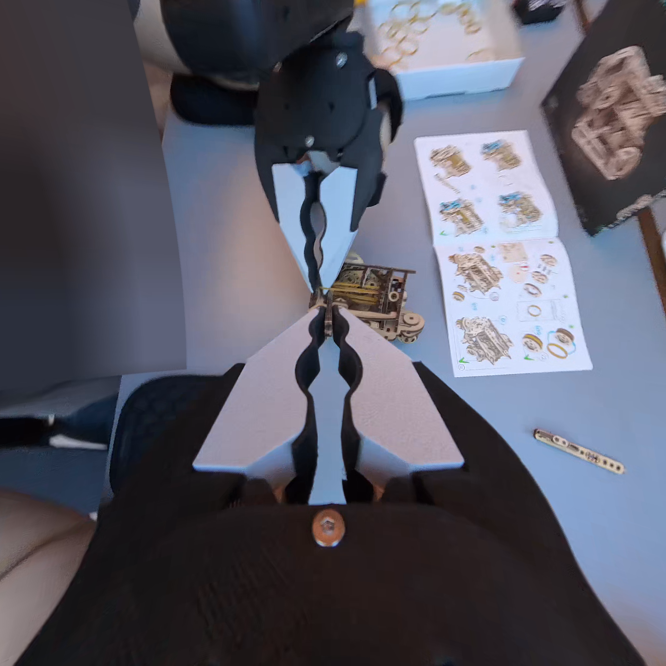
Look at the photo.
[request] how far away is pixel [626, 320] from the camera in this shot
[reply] 298 millimeters
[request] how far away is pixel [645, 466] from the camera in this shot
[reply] 266 millimeters
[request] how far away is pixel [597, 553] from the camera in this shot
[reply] 251 millimeters
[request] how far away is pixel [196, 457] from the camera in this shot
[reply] 66 millimeters
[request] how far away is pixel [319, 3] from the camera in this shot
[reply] 122 millimeters
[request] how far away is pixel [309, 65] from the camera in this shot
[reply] 160 millimeters
